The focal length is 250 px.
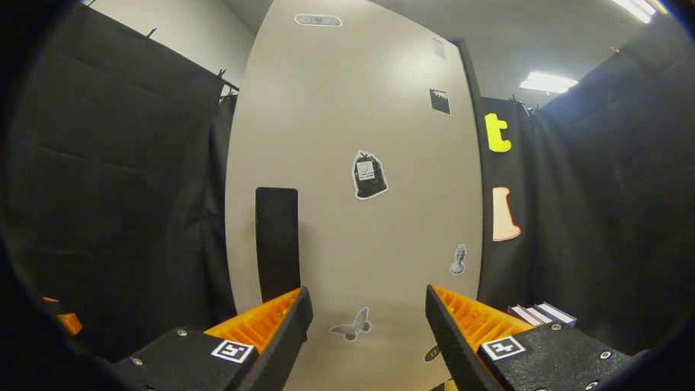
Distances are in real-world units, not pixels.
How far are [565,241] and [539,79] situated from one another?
9.695 feet

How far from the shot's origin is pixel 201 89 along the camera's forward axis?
92.6 cm

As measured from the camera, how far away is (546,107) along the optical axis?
2.921 ft

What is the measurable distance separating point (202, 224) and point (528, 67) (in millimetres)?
3620

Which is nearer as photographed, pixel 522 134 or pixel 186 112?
pixel 186 112

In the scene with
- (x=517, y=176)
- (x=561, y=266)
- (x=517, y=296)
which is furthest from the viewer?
(x=517, y=176)

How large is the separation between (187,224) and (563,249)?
160.1cm

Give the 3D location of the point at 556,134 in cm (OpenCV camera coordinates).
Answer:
(104.5, -33.1, 83.7)

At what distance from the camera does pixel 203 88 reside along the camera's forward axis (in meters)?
0.941

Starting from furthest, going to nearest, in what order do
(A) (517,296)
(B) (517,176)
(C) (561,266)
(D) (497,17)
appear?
(D) (497,17)
(B) (517,176)
(A) (517,296)
(C) (561,266)

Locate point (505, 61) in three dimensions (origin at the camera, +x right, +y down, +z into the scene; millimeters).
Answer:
(1880, -1808, 2010)

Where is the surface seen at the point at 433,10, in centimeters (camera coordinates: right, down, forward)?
(75.4, -193.2, 150.1)

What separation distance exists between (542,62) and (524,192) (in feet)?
8.076

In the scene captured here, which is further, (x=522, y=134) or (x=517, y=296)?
(x=522, y=134)

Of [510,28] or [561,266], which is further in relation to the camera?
[510,28]

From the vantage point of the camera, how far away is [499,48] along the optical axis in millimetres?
1794

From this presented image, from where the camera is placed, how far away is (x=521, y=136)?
1071 millimetres

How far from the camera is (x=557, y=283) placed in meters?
0.680

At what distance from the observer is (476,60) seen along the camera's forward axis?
2.156 meters

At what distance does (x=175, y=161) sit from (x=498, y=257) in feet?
4.843

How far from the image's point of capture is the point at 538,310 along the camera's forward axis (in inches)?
16.34

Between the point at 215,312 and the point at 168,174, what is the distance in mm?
693

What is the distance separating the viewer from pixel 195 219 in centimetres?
89.8
